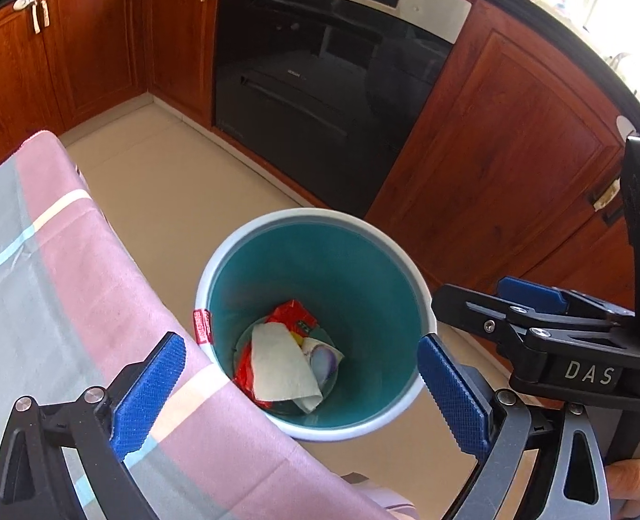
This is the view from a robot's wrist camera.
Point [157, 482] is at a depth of 10.8 centimeters.
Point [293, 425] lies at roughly 19.7 centimeters from the camera.
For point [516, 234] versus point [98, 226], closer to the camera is point [98, 226].
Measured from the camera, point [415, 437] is 61.1 centimeters away.
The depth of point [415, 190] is 56.8 centimeters.
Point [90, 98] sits 73.5 centimeters from the camera.
